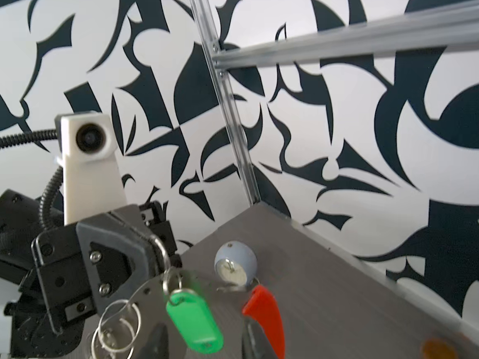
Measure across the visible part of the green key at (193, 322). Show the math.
Physical size ≈ 1.8 cm
Edges: (179, 332), (210, 312)
Size in the image = √((210 - 179)² + (332 - 312)²) = 37 px
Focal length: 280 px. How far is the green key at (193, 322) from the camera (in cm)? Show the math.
Depth = focal length × physical size / size in the image = 280 × 1.8 / 37 = 13.6 cm
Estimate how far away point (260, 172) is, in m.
0.82
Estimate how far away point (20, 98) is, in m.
0.58
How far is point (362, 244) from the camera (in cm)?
57.3
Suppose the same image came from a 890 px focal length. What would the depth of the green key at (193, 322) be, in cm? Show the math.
Depth = focal length × physical size / size in the image = 890 × 1.8 / 37 = 43.3 cm
